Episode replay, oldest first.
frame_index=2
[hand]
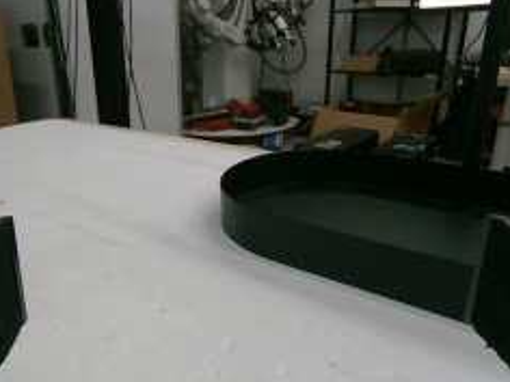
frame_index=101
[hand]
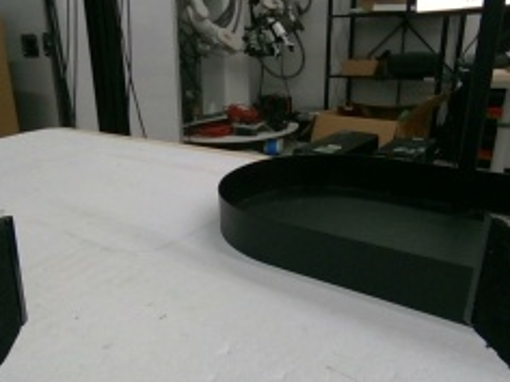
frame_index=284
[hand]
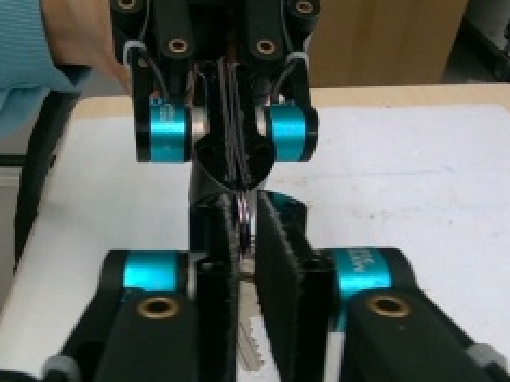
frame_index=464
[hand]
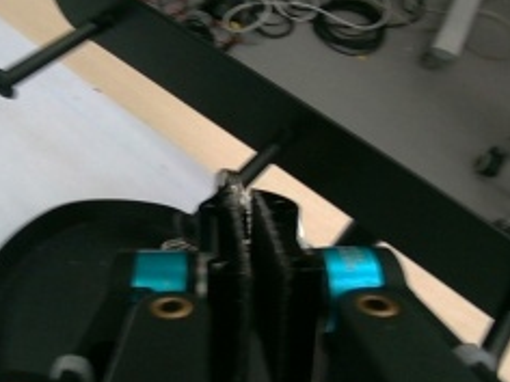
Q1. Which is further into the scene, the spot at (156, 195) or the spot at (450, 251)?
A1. the spot at (156, 195)

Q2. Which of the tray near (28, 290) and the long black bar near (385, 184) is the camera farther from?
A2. the tray

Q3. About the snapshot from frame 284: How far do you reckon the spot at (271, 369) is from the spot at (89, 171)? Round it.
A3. about 0.3 m

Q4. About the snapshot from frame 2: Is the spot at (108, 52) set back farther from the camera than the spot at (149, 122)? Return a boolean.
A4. false

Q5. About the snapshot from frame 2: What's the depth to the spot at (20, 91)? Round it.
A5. about 2.4 m

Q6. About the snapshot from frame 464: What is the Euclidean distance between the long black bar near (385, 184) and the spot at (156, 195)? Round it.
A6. about 0.2 m

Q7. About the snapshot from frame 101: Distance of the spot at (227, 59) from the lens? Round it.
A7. about 3.1 m

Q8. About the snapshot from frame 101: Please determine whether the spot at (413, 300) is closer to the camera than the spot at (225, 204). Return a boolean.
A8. true

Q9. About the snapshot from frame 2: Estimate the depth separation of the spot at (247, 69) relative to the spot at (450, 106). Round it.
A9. about 0.8 m

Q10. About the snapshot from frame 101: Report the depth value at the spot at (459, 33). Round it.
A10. about 2.8 m

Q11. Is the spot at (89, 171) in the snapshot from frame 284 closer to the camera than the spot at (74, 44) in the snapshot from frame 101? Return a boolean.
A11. true

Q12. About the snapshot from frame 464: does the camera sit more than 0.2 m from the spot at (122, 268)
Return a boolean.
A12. false

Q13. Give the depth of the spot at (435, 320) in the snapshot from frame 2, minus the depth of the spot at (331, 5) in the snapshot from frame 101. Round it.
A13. -3.1 m

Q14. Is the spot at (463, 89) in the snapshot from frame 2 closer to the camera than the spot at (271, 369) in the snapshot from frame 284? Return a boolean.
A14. false

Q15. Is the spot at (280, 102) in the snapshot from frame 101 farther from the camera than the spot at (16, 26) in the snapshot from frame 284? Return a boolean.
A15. true

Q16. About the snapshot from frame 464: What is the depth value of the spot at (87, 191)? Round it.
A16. about 0.3 m

